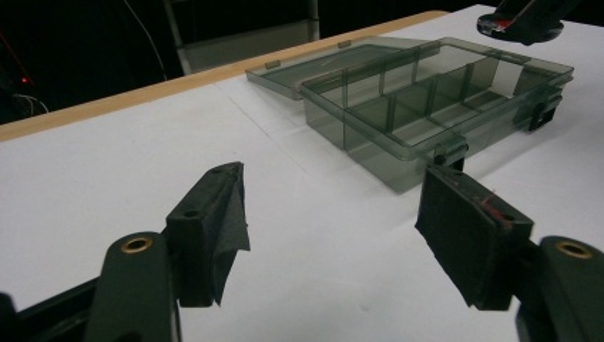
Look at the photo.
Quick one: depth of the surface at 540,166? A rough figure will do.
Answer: ~23 cm
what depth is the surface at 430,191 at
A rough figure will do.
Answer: ~9 cm
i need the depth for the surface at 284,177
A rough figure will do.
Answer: ~24 cm
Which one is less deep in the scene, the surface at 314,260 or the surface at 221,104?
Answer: the surface at 314,260
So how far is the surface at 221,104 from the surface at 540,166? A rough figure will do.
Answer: ~30 cm
